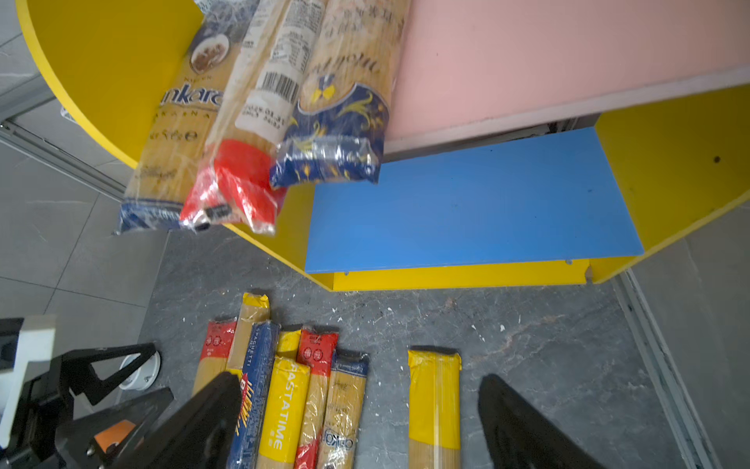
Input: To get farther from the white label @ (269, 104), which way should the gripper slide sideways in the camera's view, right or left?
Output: right
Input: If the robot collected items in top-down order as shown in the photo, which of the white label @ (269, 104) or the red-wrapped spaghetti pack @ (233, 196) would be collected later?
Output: the red-wrapped spaghetti pack
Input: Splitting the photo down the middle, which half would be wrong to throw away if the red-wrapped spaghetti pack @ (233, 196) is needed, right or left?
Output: left
